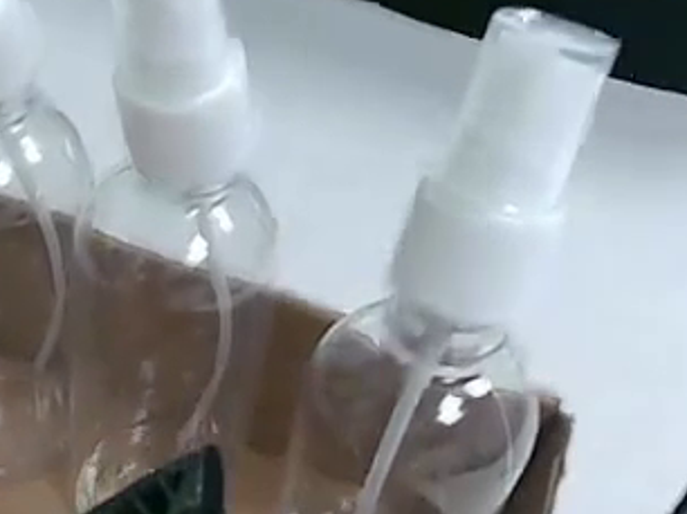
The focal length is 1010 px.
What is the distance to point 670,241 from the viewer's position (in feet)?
1.31

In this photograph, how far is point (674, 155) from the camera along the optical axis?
17.61 inches

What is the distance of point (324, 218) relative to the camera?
0.37 meters

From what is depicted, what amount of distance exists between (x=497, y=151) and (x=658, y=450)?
0.20 metres

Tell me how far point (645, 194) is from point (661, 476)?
0.15 metres

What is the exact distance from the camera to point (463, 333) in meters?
0.17

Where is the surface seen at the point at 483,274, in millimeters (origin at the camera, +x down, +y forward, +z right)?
(3, 162, 22)

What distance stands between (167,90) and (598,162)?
0.983ft

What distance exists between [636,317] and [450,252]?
221mm

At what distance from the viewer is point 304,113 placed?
421 millimetres

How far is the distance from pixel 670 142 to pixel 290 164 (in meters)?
0.17

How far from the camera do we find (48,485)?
26.2 cm

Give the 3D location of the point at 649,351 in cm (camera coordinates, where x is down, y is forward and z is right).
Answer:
(3.2, 35.1, 10.5)

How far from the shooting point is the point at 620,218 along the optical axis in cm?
40.6

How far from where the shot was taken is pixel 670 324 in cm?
36.3

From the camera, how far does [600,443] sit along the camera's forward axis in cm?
31.7

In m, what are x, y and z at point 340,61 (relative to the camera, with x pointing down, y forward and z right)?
(-0.087, 0.458, -0.002)
